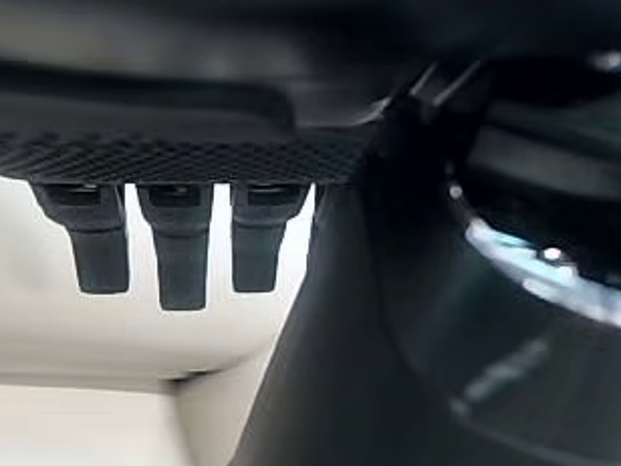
What's the depth to the surface at x=349, y=11? Answer: 5.5 centimeters.
How far is the surface at x=228, y=101 from where the picture was taken? Answer: 6.4 centimeters.
Find the distance between the surface at x=170, y=23 and the camera. Answer: 5.5 centimeters.
